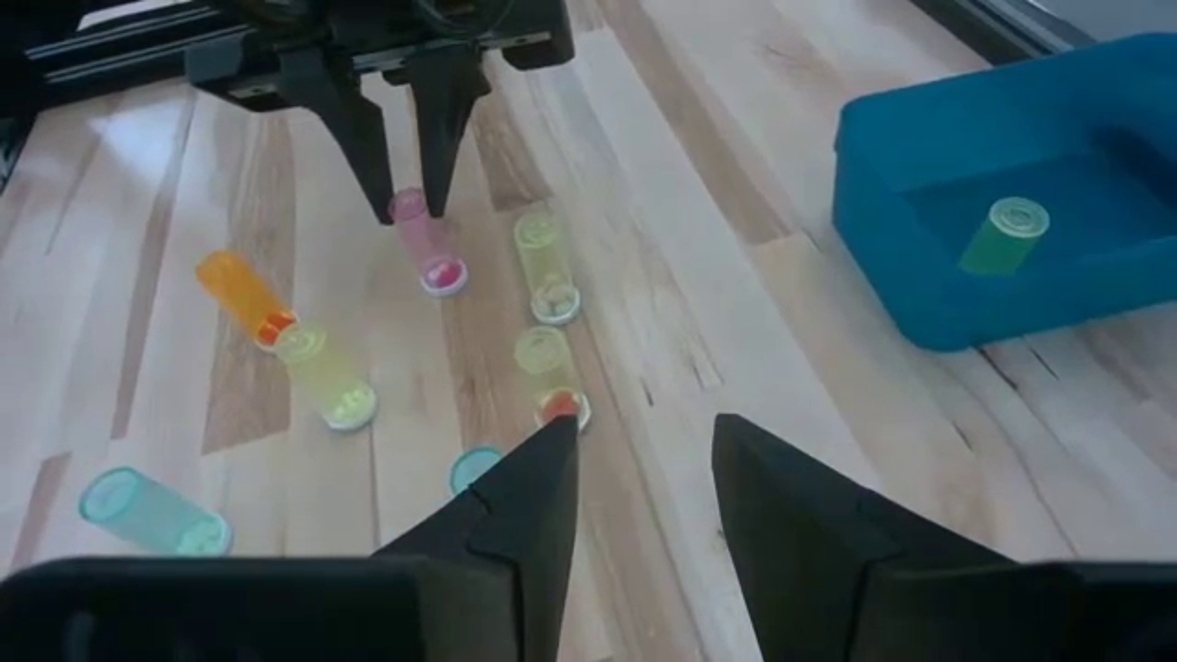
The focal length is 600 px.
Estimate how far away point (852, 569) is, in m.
0.060
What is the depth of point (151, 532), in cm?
23.8
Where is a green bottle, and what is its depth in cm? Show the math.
Pixel: (1003, 234)
Opposite edges: (982, 225), (1028, 252)
Apparent size = √((1028 - 982)² + (252 - 225)²) = 53 px
Physical size ≈ 2.2 cm
Depth = focal length · physical size / apparent size = 600 · 2.2 / 53 = 24.9 cm
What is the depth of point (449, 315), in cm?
33.7
